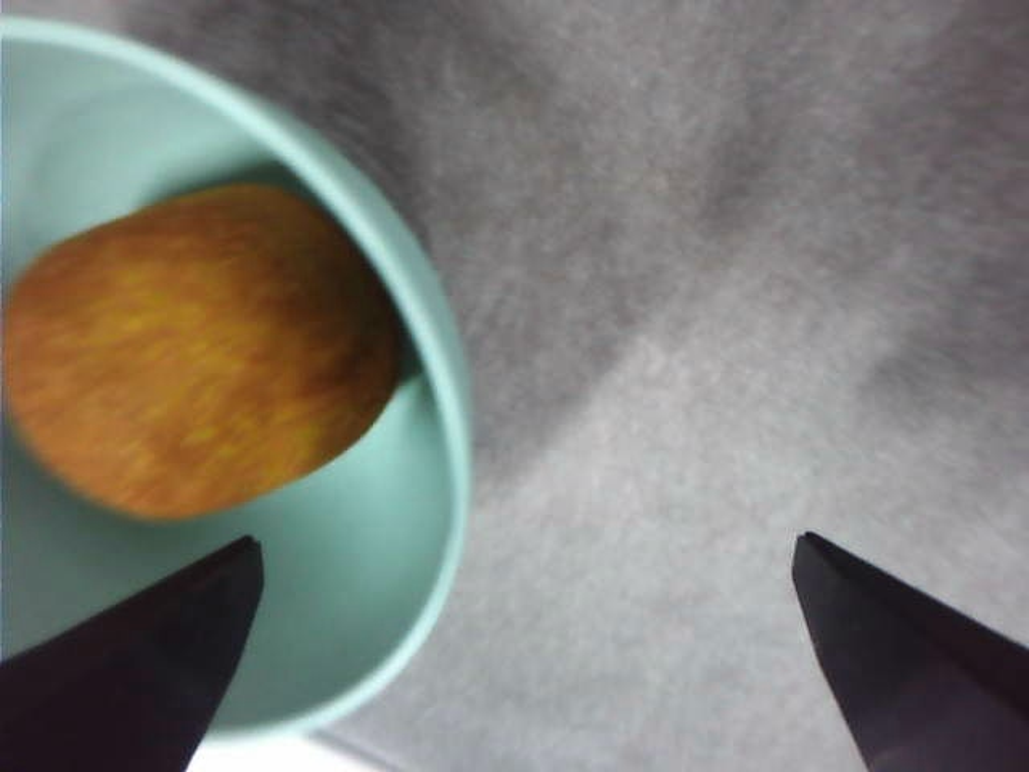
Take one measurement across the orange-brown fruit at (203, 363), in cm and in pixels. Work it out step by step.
Physical size ≈ 5.3 cm
Edges: (141, 210), (257, 496)
Size in pixels = √((257 - 141)² + (496 - 210)²) = 309 px
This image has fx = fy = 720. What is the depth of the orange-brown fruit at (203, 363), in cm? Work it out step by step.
Distance from the camera = focal length · physical size / size in pixels = 720 · 5.3 / 309 = 12.3 cm
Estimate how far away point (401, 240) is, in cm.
10.9
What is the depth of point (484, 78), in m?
0.14
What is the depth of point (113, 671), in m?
0.09
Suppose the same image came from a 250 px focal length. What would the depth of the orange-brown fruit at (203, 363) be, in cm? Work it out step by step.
Distance from the camera = focal length · physical size / size in pixels = 250 · 5.3 / 309 = 4.3 cm
